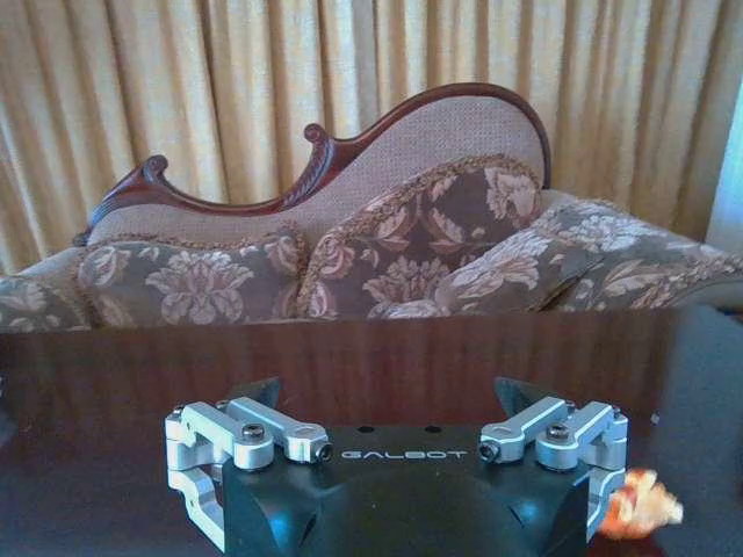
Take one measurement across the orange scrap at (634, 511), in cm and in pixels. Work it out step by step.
Physical size ≈ 4.1 cm
Edges: (605, 536), (665, 487)
Size in the image = √((665 - 605)² + (536 - 487)²) = 77 px
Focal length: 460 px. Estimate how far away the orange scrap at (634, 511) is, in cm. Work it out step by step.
Distance = focal length · physical size / size in the image = 460 · 4.1 / 77 = 24.5 cm
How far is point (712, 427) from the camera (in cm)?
30.5
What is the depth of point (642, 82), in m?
1.957
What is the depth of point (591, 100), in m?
2.048
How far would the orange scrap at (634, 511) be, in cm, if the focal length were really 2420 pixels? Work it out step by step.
Distance = focal length · physical size / size in the image = 2420 · 4.1 / 77 = 128.9 cm
